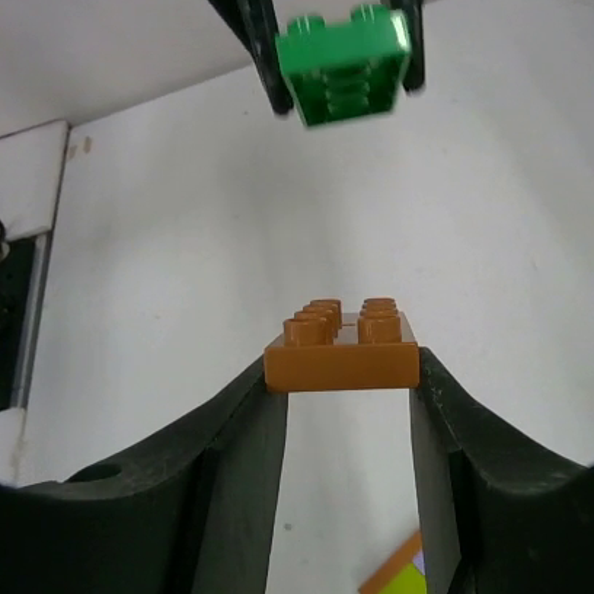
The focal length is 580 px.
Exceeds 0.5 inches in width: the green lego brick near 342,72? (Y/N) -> Y
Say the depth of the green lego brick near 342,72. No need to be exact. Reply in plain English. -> In this image, the depth of the green lego brick near 342,72 is roughly 5 inches.
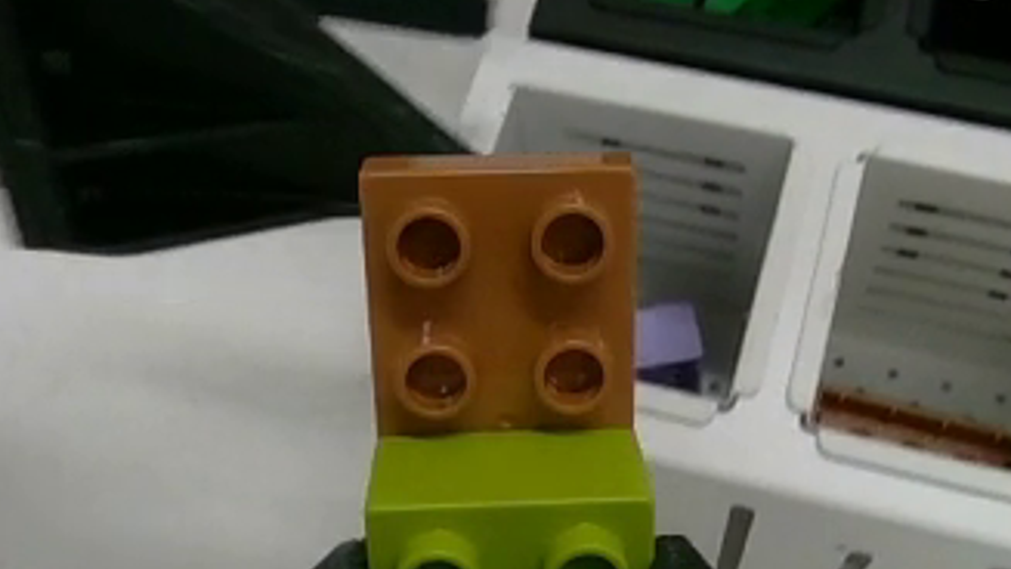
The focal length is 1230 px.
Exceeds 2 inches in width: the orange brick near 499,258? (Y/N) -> N
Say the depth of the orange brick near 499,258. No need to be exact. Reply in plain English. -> In this image, the depth of the orange brick near 499,258 is roughly 6 inches.
